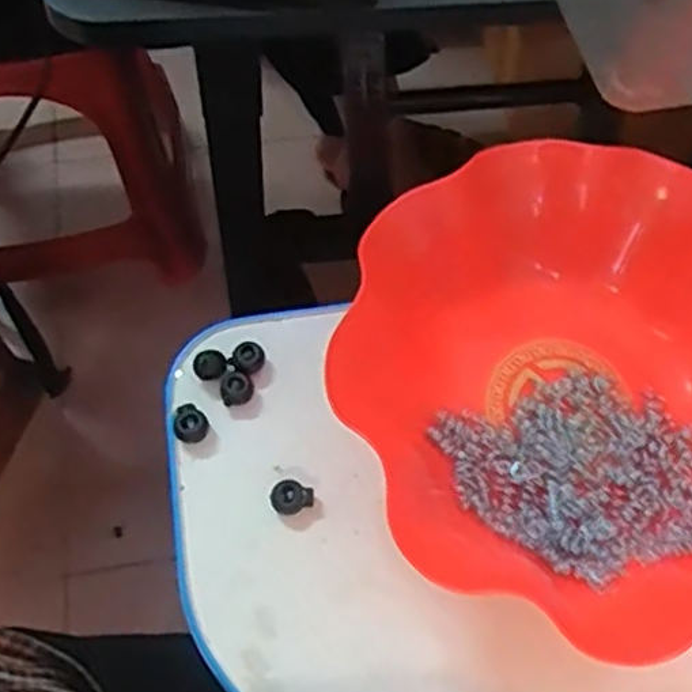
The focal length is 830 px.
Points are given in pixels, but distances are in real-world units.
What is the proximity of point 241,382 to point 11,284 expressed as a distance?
0.770m

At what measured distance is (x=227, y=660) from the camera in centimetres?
35.5

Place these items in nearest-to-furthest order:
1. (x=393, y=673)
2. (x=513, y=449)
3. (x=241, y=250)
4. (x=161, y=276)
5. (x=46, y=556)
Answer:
(x=393, y=673)
(x=513, y=449)
(x=241, y=250)
(x=46, y=556)
(x=161, y=276)

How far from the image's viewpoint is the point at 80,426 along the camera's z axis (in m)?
1.081

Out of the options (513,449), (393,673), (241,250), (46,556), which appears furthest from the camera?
(46,556)

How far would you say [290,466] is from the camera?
1.287 feet

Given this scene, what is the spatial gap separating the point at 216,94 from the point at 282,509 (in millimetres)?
221

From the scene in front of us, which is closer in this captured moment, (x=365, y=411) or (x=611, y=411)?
(x=365, y=411)

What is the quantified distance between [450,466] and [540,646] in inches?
3.33

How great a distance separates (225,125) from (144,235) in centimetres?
65.8

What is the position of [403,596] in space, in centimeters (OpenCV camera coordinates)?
(2.5, 10.9, 36.5)

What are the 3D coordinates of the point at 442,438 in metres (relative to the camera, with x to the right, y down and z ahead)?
(0.045, 0.043, 0.386)

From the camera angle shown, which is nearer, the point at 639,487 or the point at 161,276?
the point at 639,487

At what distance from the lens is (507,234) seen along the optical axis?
41.6 cm

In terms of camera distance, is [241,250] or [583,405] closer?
[583,405]

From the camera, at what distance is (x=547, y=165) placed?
0.402 metres

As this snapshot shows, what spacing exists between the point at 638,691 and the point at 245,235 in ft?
1.208

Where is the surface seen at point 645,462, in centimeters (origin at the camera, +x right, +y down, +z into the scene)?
(14.1, 5.5, 38.9)

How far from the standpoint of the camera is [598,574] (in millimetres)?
350

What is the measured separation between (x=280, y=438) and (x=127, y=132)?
0.660 meters

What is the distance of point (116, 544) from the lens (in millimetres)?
1018

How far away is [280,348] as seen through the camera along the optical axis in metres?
0.415

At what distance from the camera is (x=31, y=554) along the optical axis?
3.349ft
